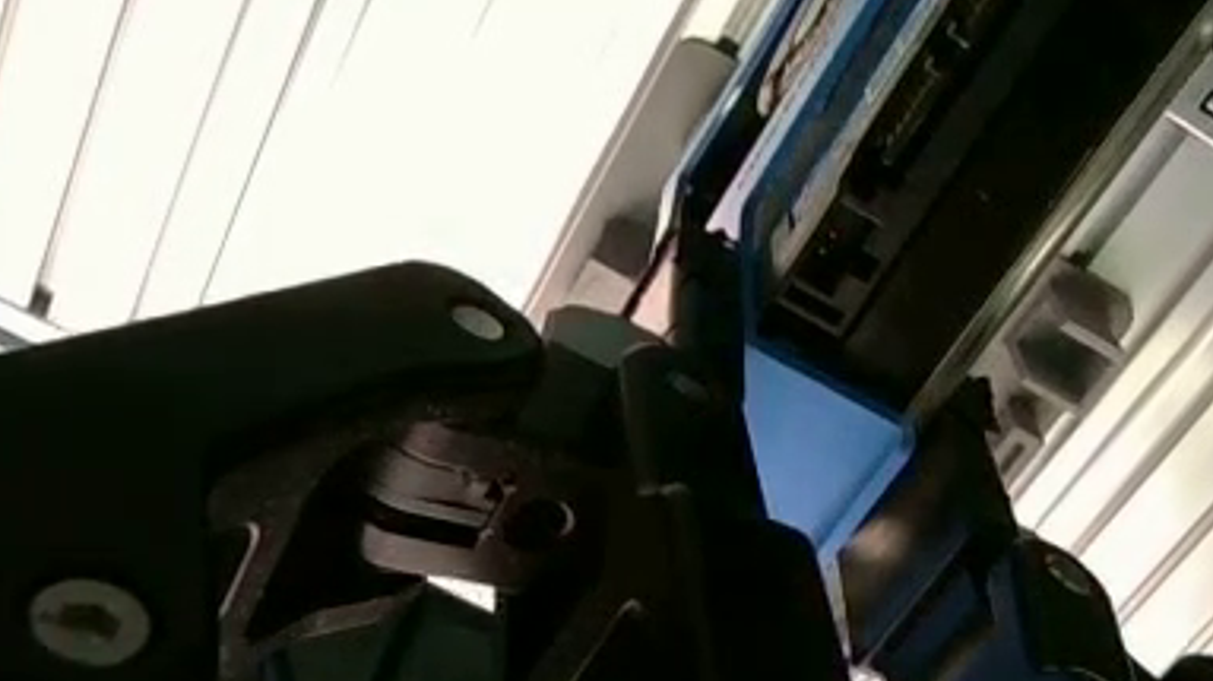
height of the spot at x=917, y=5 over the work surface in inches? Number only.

13.2

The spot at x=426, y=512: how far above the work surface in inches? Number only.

15.1

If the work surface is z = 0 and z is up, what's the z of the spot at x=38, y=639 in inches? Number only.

16.7

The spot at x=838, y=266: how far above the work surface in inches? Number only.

13.6

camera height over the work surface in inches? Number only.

18.6

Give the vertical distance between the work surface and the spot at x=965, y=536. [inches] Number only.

14.3

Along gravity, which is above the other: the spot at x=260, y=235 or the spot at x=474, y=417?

spot at x=474, y=417

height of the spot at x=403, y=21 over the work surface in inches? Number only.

0.0

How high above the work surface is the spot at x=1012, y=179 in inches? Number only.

13.5

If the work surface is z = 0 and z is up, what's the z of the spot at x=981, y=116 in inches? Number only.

13.4

